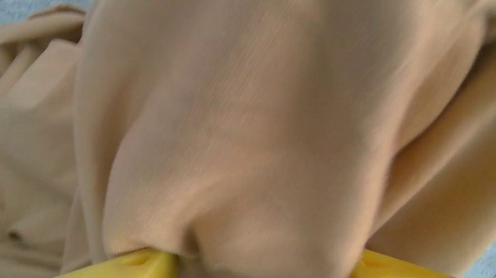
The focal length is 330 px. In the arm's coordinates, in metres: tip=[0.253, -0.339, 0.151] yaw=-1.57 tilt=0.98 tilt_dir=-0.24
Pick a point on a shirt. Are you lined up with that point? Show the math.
Shirt: at (261, 106)
Spot straight below the gripper: (254, 264)
Offset right in the picture ~ -0.013 m, ignoring height (the point only appears right of the landing spot because of the viewpoint)
Offset up in the picture ~ 0.025 m
Picture right, in the arm's axes = (cos(yaw), sin(yaw)) = (cos(-1.57), sin(-1.57)) = (0.001, -1.000)
Picture up, in the arm's axes = (-sin(yaw), cos(yaw)) = (1.000, 0.001)
Move = offset right * picture right + offset up * picture up = -0.013 * (0.001, -1.000) + 0.025 * (1.000, 0.001) = (0.025, 0.013) m
Goal = tip + move = (0.253, -0.339) + (0.025, 0.013) = (0.278, -0.326) m
Distance to move = sqrt(0.025**2 + 0.013**2) = 0.028 m
Lined up (within 0.02 m)? 0.028 >= 0.02, so no
